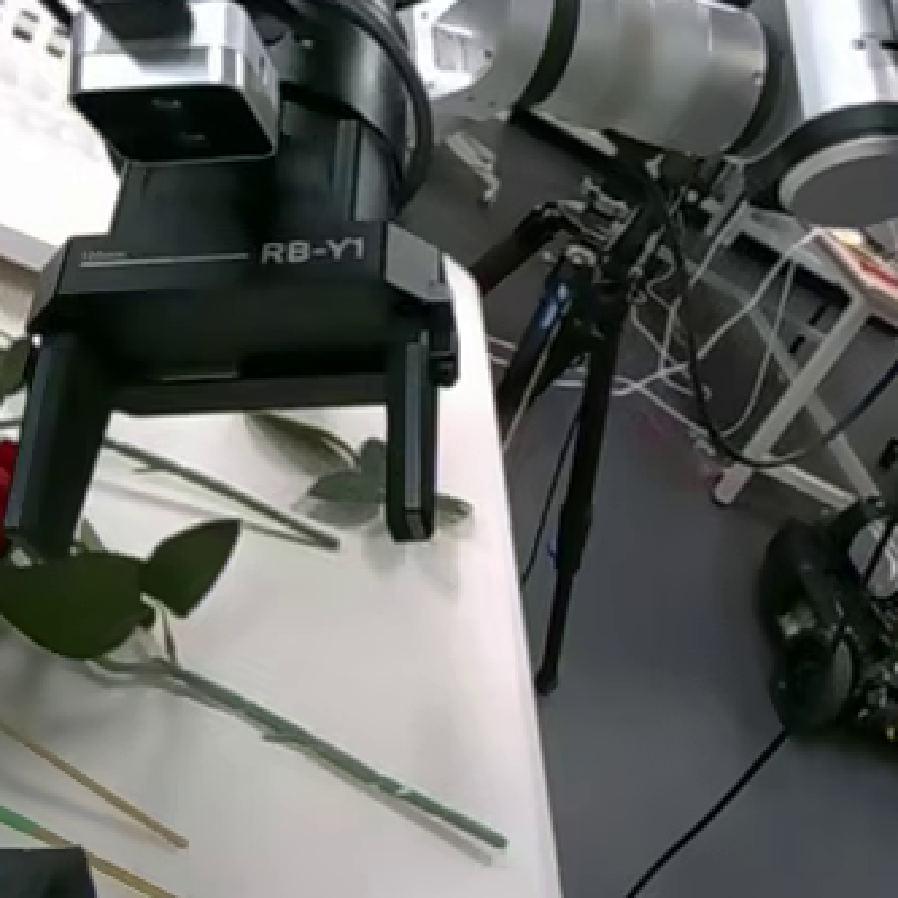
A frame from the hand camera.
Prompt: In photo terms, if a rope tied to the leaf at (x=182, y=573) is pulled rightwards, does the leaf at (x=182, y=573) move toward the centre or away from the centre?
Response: Toward the centre.

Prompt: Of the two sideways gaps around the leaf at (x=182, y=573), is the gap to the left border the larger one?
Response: No.

